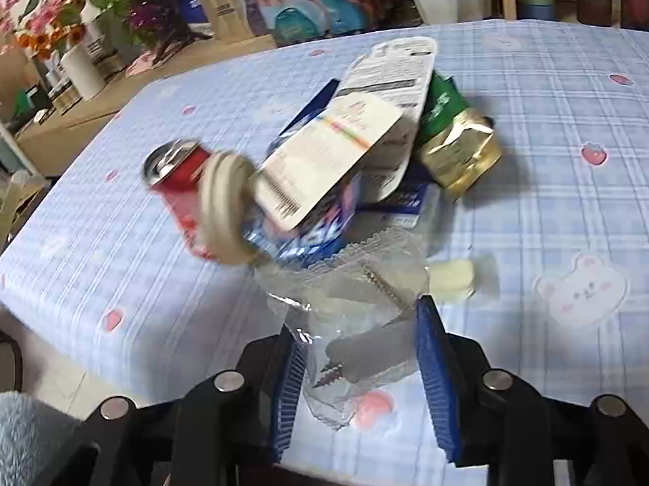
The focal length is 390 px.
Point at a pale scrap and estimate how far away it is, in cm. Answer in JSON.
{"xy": [452, 277], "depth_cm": 24.1}
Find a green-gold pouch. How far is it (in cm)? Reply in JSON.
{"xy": [456, 146], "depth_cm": 26.8}
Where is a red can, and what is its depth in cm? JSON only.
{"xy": [177, 183], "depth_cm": 25.1}
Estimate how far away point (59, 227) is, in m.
0.447
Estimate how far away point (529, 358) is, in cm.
20.1
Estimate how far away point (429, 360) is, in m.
0.096
